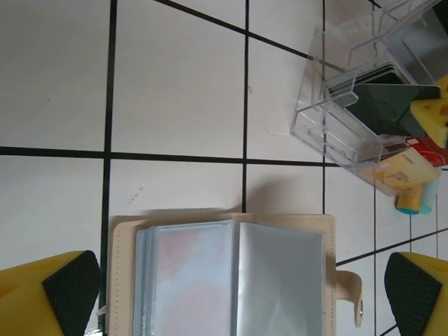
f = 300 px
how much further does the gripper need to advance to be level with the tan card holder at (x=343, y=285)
Still 0.078 meters.
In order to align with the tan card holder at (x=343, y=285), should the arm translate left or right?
Pretty sure it's right.
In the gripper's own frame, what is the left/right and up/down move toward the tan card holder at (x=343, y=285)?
The gripper should go 0.073 meters right and 0.101 meters down.
